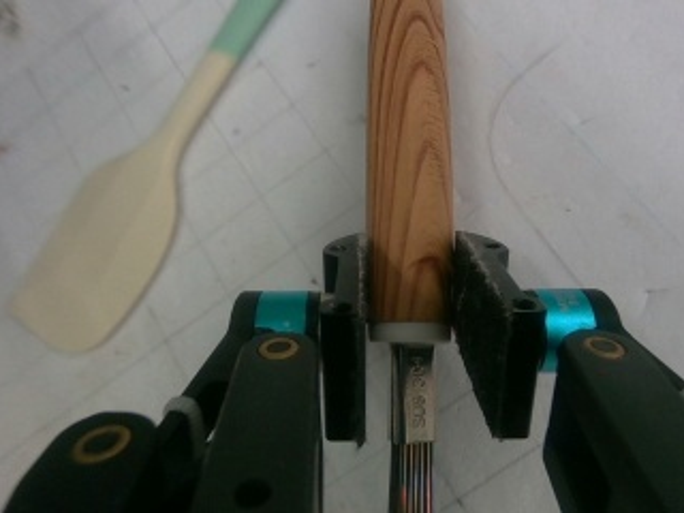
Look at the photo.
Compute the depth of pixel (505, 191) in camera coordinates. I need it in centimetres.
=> 12.3cm
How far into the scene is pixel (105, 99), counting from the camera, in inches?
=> 6.4in
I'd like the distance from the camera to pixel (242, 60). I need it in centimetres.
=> 15.2cm
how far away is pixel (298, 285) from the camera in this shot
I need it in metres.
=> 0.133m
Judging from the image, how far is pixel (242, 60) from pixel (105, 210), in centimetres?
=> 6.5cm
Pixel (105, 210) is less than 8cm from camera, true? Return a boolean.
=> False
